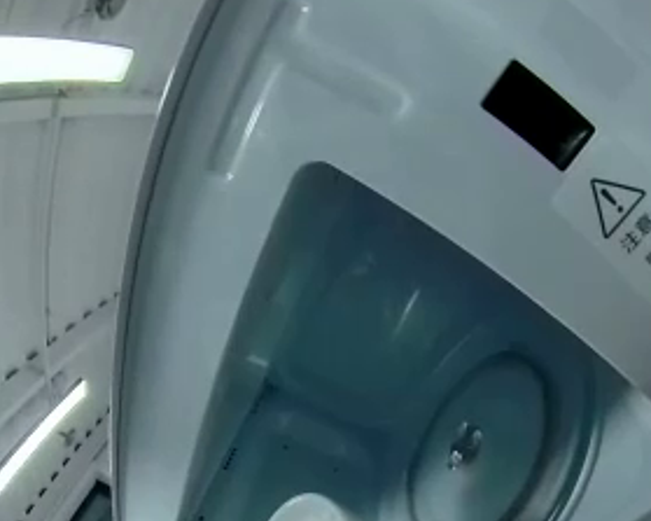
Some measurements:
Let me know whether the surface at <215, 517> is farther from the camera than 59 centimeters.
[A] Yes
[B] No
B
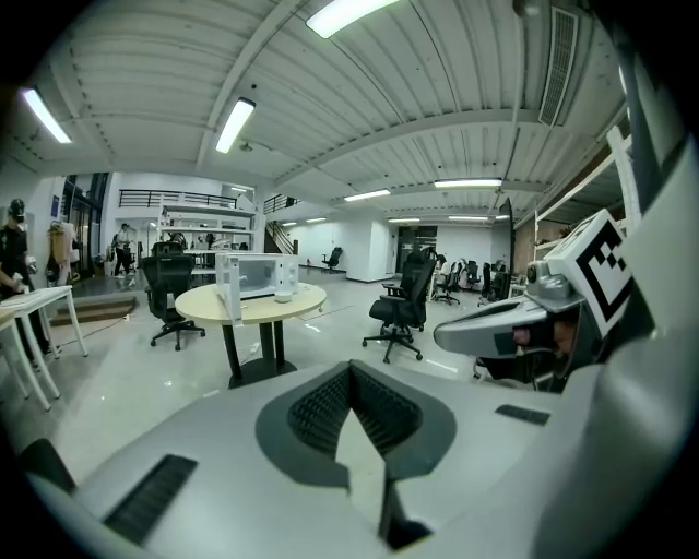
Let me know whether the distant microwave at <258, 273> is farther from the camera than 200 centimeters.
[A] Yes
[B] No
B
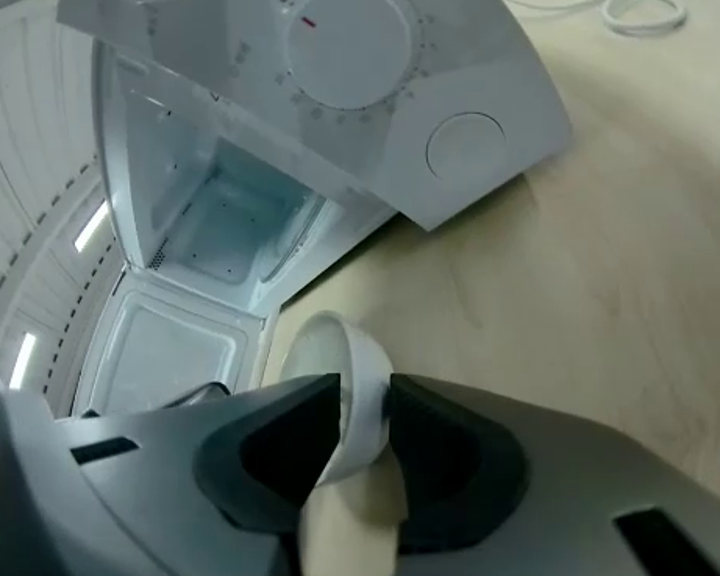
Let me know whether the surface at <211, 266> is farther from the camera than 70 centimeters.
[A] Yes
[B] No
B
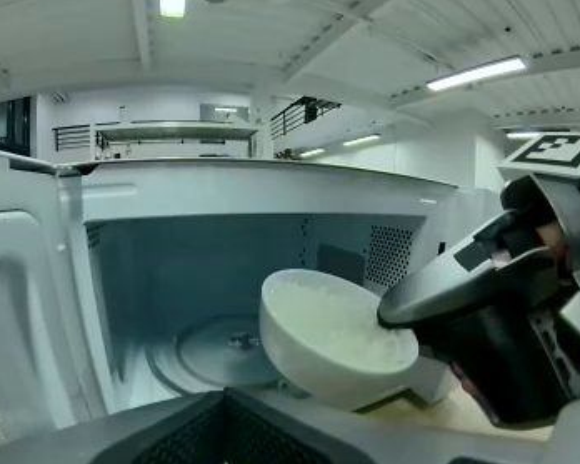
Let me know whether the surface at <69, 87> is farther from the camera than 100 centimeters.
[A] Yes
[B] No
A
